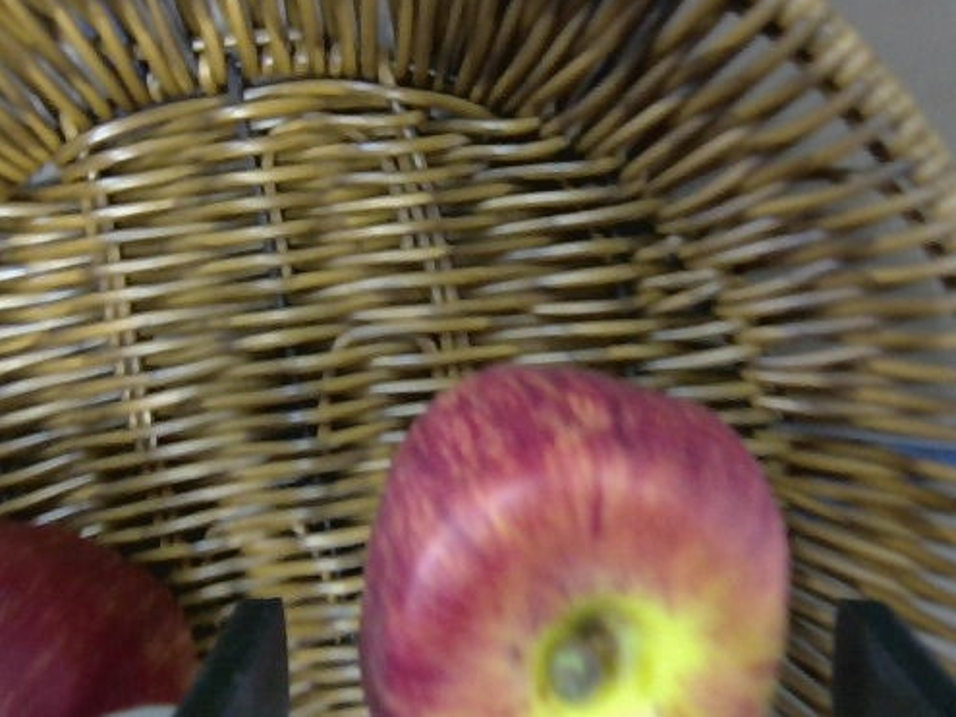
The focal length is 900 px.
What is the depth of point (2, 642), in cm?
14.6
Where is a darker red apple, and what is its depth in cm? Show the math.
Pixel: (574, 630)
Opposite edges: (365, 579), (788, 579)
Span in pixels = 788 − 365 = 423 px
Physical span ≈ 7.2 cm
Distance = focal length × physical span ÷ span in pixels = 900 × 7.2 ÷ 423 = 15.3 cm
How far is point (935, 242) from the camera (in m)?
0.16
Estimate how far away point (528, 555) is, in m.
0.14
